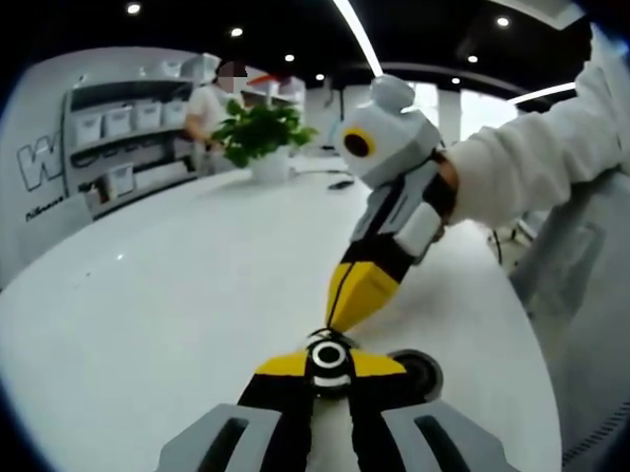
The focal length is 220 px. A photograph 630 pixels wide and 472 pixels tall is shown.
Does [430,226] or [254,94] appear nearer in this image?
[430,226]

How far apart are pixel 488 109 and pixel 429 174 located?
18.937ft

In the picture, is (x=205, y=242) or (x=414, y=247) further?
(x=205, y=242)

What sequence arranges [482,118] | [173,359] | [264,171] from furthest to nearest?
1. [482,118]
2. [264,171]
3. [173,359]

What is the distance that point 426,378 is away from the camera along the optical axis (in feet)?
0.31

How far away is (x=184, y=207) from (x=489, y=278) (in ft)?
2.22

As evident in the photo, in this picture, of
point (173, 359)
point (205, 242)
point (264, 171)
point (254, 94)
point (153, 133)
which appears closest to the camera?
point (173, 359)

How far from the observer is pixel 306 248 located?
29.1 centimetres

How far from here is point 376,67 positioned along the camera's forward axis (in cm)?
331.8

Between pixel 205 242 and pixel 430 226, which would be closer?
pixel 430 226

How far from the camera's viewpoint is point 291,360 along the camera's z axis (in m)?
0.10

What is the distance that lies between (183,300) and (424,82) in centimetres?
573.4

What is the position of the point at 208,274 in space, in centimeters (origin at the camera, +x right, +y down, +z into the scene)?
(-12.5, 4.3, 24.0)

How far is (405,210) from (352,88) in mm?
5527

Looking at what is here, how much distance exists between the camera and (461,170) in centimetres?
17.5

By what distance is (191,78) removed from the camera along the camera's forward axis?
1670 mm

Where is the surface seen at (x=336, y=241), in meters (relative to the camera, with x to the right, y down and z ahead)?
(0.030, 0.007, 0.306)

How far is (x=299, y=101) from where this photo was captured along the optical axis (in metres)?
4.07

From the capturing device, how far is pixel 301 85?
405.8 cm

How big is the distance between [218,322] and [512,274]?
13.44 inches

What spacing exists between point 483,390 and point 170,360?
0.23 meters

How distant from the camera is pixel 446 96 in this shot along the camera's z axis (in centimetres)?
373.3

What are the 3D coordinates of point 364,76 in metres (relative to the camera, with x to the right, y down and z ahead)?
(1.079, -3.742, 4.185)
